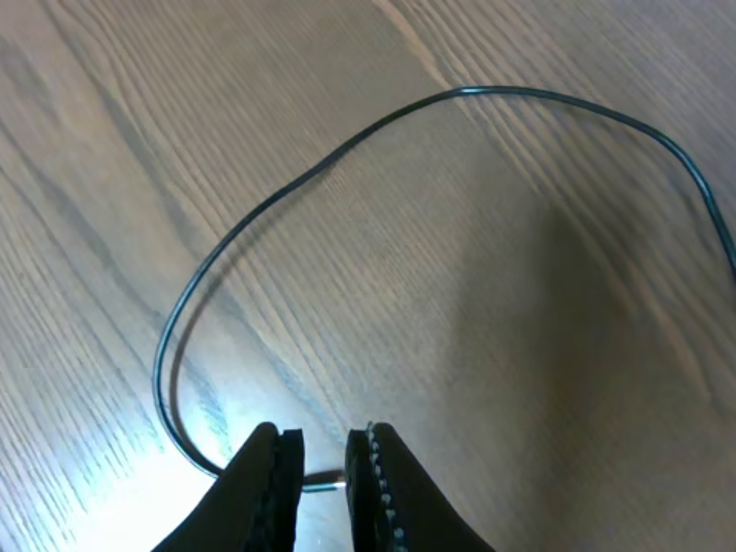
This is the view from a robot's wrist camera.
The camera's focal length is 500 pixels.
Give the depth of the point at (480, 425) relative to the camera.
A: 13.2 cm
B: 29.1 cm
B
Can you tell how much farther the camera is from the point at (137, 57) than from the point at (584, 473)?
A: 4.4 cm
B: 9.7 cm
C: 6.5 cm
A
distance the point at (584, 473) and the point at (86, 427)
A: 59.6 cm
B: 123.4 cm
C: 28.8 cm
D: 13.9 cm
C
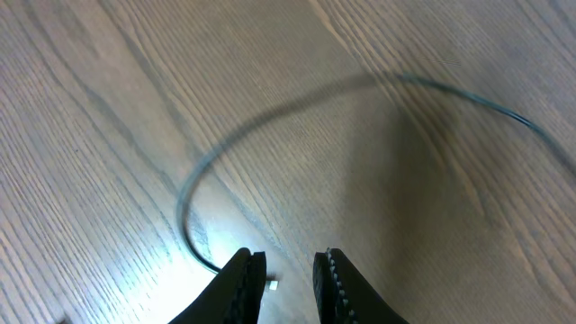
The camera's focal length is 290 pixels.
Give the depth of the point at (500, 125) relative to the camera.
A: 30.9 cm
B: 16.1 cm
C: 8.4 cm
A
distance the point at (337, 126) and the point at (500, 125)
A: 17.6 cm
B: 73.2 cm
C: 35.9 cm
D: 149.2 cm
A
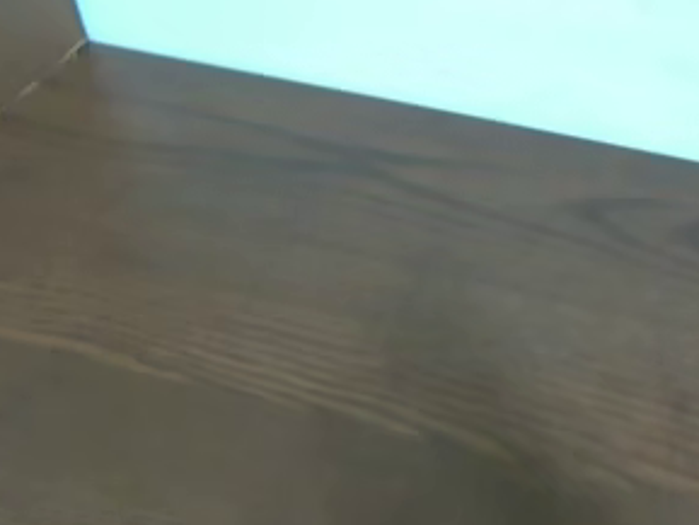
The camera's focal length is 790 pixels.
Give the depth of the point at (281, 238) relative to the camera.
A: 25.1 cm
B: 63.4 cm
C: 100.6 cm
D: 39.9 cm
B
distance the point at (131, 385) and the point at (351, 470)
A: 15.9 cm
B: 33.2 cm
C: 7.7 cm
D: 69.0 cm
A
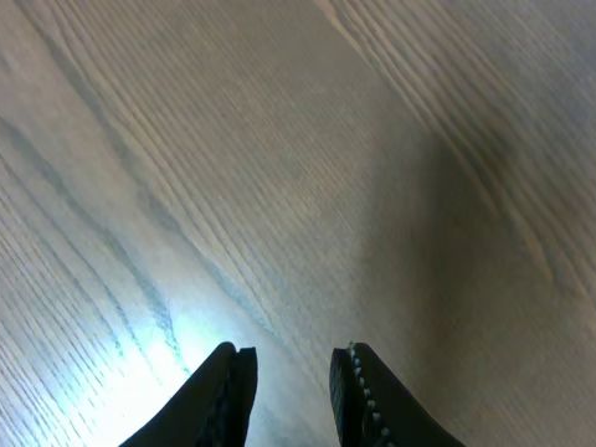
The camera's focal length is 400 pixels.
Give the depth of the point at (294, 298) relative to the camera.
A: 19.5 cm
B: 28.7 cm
B
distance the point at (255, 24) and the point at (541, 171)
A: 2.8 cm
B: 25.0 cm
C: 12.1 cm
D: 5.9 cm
B
